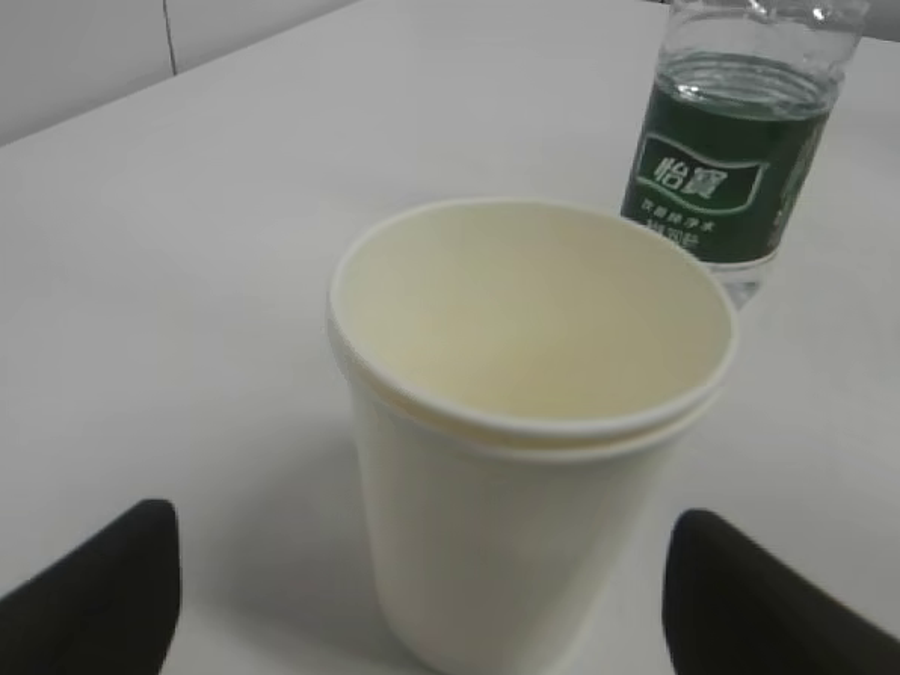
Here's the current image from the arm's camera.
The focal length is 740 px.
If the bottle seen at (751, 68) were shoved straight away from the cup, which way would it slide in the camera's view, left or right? right
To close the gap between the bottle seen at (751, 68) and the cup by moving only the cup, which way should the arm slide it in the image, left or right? right
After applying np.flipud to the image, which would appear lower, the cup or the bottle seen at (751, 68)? the bottle
